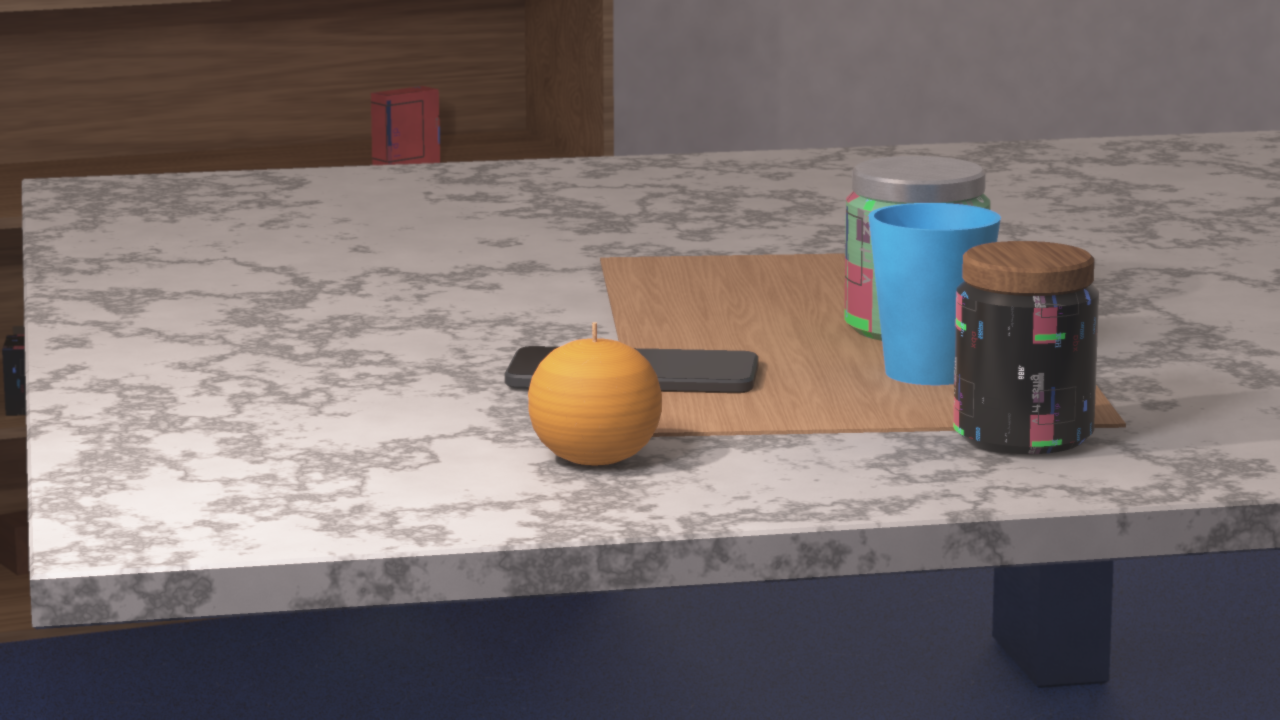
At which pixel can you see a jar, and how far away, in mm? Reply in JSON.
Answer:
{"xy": [1026, 347], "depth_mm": 1687}

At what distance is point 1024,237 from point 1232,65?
11.481 feet

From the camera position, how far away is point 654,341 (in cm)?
194.3

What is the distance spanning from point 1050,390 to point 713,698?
155.3cm

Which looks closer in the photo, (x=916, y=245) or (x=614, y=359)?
(x=614, y=359)

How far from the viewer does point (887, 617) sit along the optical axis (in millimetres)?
3441

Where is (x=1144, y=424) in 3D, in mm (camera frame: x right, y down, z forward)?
(279, 36, 1772)

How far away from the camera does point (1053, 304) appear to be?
168.3cm

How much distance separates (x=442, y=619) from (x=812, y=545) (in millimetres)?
1877

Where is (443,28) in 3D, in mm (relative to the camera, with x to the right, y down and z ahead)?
(-225, -380, 3664)

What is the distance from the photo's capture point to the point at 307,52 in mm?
3618

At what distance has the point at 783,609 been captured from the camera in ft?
11.37

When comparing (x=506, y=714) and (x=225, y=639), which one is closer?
(x=506, y=714)

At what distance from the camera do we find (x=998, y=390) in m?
1.70

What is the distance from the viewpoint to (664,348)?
6.322 ft

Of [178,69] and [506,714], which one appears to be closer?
[506,714]

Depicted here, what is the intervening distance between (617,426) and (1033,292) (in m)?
0.23

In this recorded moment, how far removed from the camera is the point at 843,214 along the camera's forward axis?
7.570 feet
